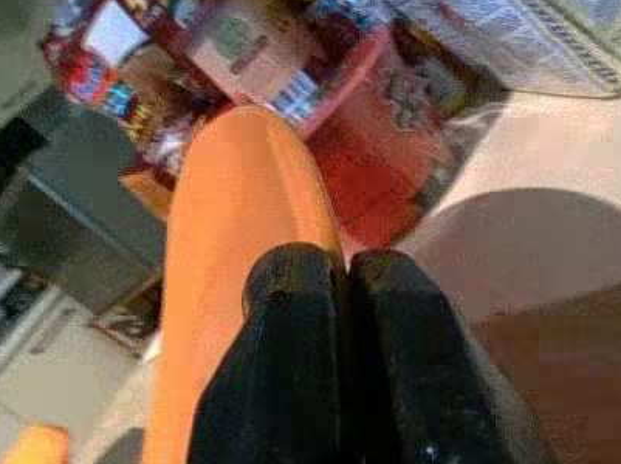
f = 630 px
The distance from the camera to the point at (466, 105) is 38 centimetres.
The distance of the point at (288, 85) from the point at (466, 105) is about 13 centimetres.
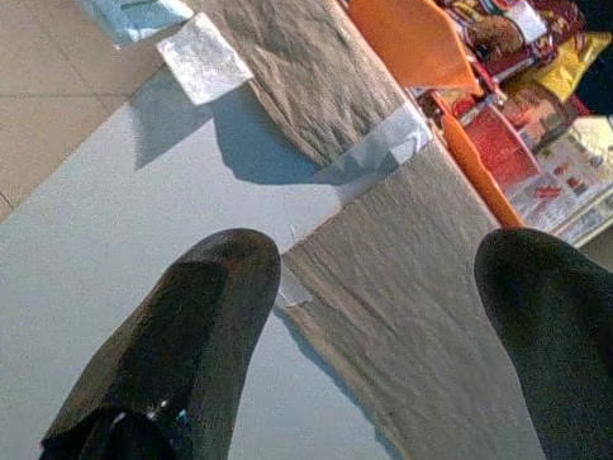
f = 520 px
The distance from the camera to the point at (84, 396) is 6 centimetres.
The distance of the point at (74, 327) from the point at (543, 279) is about 57 centimetres.
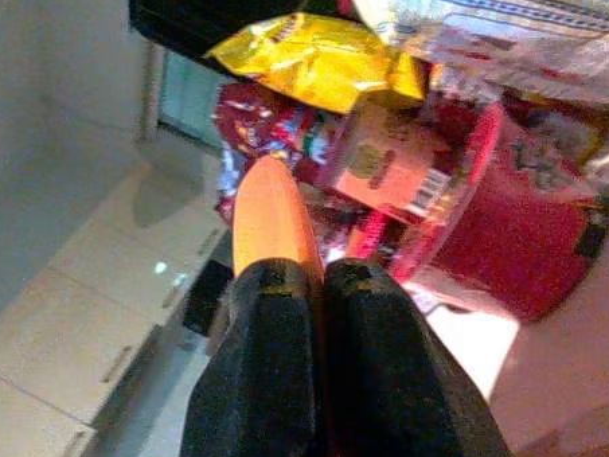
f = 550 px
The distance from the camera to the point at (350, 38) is 37 centimetres.
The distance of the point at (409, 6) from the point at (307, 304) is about 20 centimetres.
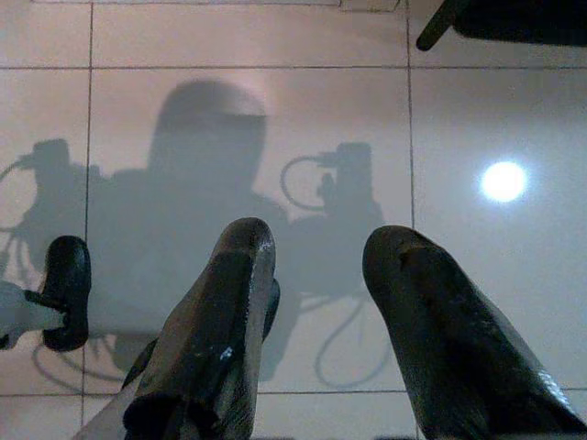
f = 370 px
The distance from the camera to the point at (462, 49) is 61 centimetres.
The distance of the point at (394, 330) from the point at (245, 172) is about 54 centimetres.
